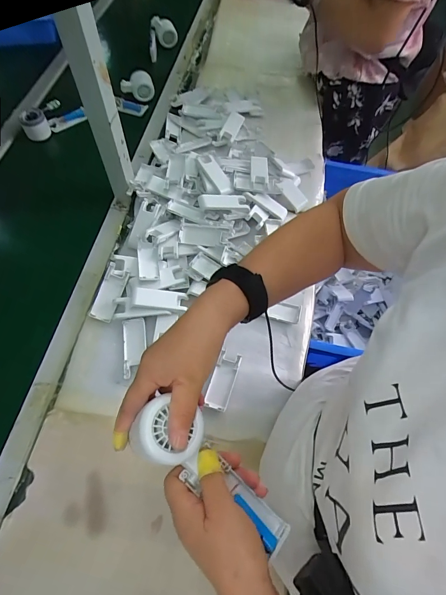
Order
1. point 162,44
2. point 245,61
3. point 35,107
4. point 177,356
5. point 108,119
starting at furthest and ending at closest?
point 245,61 → point 162,44 → point 35,107 → point 108,119 → point 177,356

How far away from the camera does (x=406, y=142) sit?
1609 mm

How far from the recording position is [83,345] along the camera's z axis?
574 millimetres

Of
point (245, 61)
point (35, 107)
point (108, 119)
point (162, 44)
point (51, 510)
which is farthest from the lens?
point (245, 61)

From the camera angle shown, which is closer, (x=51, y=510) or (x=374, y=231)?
(x=374, y=231)

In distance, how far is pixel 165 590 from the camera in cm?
45.1

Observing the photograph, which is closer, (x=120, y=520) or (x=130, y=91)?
(x=120, y=520)

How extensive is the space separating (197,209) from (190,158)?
0.131 metres

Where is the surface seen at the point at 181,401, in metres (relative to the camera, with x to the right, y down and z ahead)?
(-0.035, 0.089, 0.283)

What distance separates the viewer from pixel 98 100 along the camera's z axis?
0.523 meters

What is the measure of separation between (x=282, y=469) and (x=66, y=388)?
36.3cm

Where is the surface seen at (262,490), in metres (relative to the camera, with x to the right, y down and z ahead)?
(0.037, 0.181, 0.313)

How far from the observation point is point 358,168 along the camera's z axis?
868mm

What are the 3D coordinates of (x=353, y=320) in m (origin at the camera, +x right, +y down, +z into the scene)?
(0.347, 0.060, 0.887)

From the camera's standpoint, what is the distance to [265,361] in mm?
595

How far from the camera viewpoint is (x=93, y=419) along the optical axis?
52.8cm

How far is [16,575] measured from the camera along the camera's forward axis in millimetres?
445

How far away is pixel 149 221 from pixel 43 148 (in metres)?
0.396

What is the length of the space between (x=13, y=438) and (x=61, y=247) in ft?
1.978

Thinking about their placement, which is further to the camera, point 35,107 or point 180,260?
point 35,107

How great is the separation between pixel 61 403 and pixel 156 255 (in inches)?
11.77

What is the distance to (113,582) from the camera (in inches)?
17.85

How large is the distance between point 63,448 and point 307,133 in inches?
36.19
